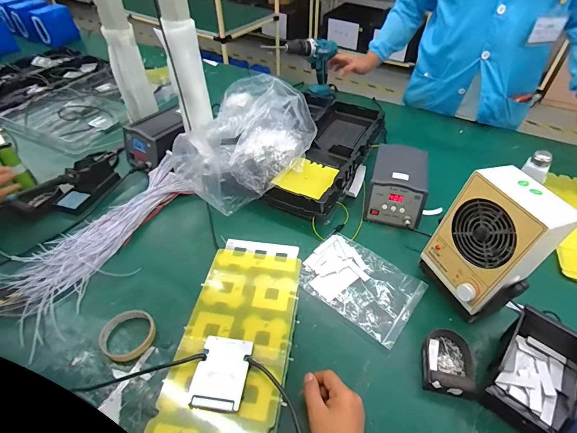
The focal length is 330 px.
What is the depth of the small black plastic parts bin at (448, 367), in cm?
55.8
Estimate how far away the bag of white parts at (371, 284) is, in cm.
67.2
